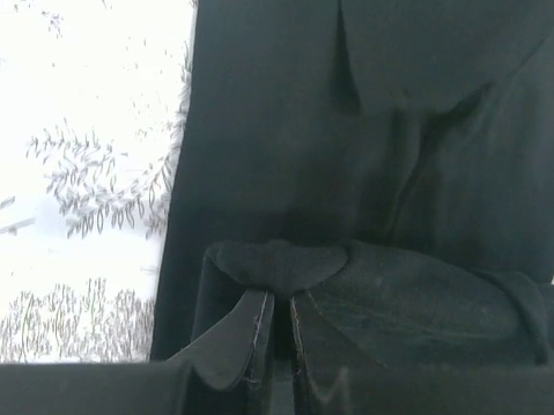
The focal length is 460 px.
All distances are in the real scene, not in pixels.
Prompt: So how far is pixel column 288, row 29 from pixel column 10, row 173?
Response: around 11.8 centimeters

Prompt: Measure pixel column 206, row 17 to pixel column 167, row 206, straight line.
Response: around 7.5 centimeters

Prompt: Camera distance of pixel column 206, row 17?
Response: around 17.2 centimeters

Prompt: Need depth of pixel column 288, row 29 from the camera.
Response: around 18.2 centimeters

Prompt: Depth order question: does pixel column 10, row 173 come after pixel column 198, row 241 going away from the camera?
Response: no

Prompt: Can you estimate how far pixel column 198, row 241 is from pixel column 341, row 142?
Response: around 7.6 centimeters

Prompt: Tell me the distance from the viewpoint to pixel column 167, row 206.
Response: around 18.9 centimeters

